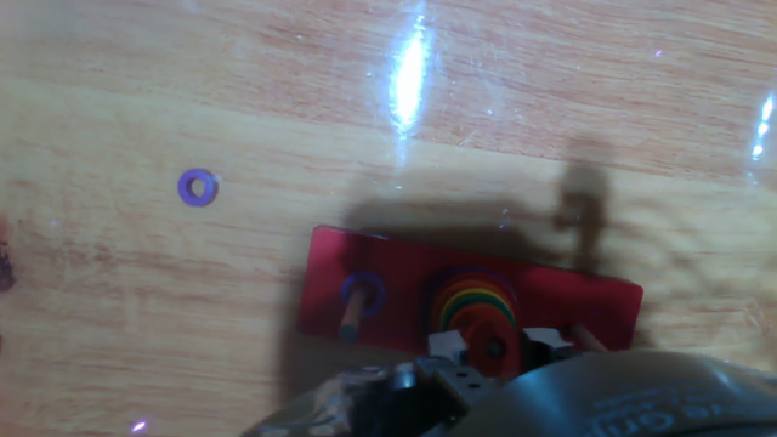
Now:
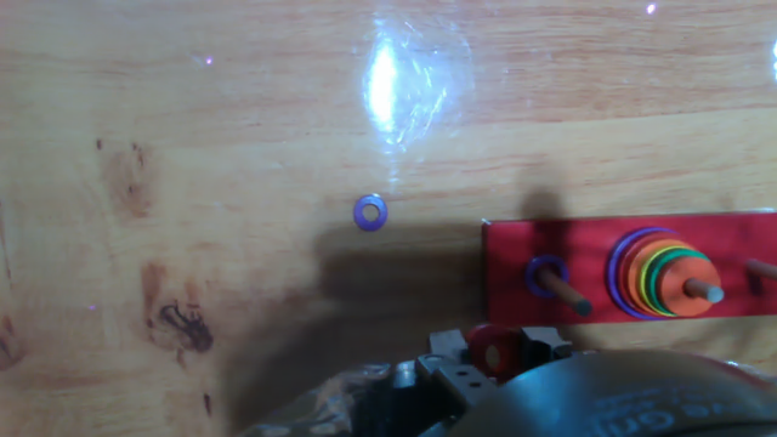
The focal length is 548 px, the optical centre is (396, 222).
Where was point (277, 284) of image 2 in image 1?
[90, 239]
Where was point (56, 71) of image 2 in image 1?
out of view
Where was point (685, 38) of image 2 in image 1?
[561, 80]
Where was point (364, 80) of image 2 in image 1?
[219, 49]
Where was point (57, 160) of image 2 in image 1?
out of view
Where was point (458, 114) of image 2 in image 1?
[310, 107]
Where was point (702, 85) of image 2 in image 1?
[569, 133]
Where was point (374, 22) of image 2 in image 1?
out of view
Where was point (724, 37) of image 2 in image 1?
[603, 88]
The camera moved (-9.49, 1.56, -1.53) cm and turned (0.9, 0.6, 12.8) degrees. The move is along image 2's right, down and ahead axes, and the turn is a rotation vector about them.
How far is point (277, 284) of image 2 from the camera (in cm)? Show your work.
Match in image 1: (90, 239)
Lens distortion: small
Without the rotation = (90, 239) rotated by (-0.9, -0.6, -12.8) degrees = (94, 316)
Disparity in x = 94 − 277 = -183 px
Pixels from centre = 94 − 396 = -302 px
Depth = (focal length × move right − pixels from centre × move ahead) ÷ disparity = (548 × (-9.49) − (-302) × (-1.53)) ÷ (-183) = (-5200.52 − 462.06) ÷ (-183) = -5662.58 ÷ (-183) = 30.9 cm
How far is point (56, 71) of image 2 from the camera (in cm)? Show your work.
Match in image 1: out of view, so can't triangulate
Depth by eye ≈ 29.7 cm
